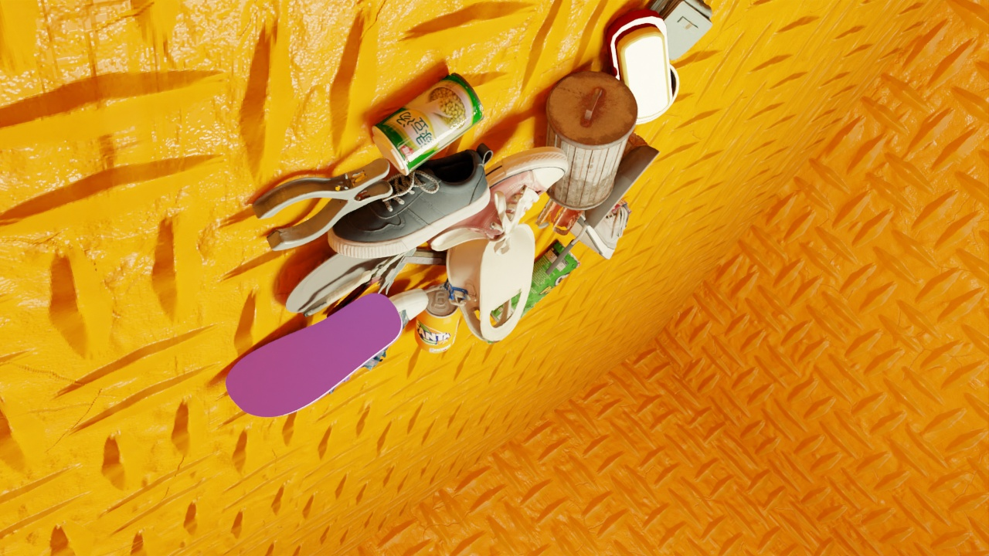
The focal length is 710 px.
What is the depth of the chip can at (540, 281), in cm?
155.3
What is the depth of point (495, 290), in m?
1.159
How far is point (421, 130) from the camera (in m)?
0.795
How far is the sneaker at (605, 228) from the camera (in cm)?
151.8
